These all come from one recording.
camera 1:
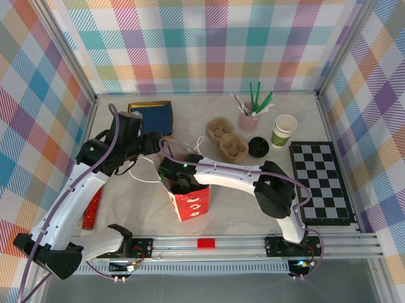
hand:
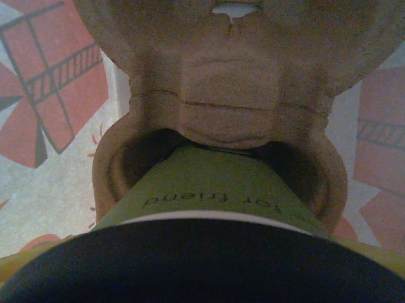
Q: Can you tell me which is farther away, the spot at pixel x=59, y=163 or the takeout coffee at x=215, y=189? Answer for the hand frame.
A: The spot at pixel x=59, y=163.
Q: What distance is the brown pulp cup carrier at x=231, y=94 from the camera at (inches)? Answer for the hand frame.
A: 3.5 inches.
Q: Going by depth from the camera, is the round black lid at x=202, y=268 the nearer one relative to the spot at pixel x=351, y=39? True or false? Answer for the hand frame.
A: True.
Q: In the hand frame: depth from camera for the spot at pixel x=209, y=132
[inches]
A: 3.6 inches.
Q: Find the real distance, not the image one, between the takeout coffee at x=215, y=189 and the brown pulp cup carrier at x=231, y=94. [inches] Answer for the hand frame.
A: 1.6 inches.
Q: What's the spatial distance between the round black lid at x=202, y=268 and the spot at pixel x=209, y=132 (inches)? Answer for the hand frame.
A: 2.2 inches.
